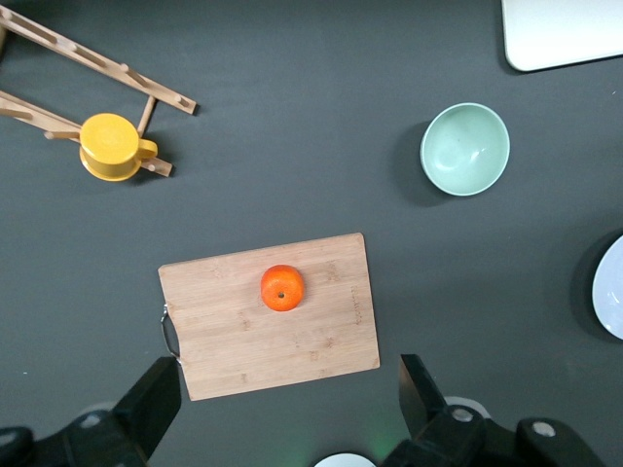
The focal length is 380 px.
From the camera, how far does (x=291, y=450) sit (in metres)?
0.688

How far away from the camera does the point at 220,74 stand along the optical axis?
571mm

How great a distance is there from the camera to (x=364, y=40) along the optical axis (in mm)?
577

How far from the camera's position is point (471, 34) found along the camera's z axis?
587 mm

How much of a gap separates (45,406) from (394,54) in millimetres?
822

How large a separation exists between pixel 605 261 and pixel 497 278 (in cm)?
17.7

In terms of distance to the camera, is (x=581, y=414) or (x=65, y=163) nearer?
(x=65, y=163)

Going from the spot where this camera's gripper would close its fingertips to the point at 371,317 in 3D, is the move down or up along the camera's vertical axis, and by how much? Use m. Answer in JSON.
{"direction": "down", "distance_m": 0.074}

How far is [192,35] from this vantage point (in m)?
0.559

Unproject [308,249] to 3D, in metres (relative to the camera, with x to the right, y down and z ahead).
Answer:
(-0.010, 0.019, 0.615)

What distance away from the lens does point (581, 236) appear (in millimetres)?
657

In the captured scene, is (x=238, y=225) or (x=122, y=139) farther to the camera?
(x=238, y=225)

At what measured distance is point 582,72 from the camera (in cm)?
60.9

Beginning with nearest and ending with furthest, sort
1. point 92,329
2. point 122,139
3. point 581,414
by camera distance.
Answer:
point 122,139, point 92,329, point 581,414

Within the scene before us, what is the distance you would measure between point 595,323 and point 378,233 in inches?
17.60

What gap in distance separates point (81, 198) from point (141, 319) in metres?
0.216

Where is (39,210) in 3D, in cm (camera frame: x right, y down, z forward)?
(-43.1, -4.2, 58.5)

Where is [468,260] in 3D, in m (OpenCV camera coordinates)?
(0.266, 0.039, 0.649)

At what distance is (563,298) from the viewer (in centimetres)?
67.5

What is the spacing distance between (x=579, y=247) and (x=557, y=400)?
29.6 cm

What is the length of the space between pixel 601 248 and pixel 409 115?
42.2cm

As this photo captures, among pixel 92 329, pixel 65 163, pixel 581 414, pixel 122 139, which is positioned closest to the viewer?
pixel 122 139

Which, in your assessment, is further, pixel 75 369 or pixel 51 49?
pixel 75 369

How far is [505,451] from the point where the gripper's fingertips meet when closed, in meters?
0.090

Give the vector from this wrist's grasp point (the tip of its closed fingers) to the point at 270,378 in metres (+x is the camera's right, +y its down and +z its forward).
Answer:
(-0.067, 0.183, 0.488)

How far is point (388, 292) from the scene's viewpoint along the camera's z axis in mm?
649

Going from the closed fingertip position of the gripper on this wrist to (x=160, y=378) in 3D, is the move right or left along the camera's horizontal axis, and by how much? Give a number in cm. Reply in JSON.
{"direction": "left", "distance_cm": 4.4}
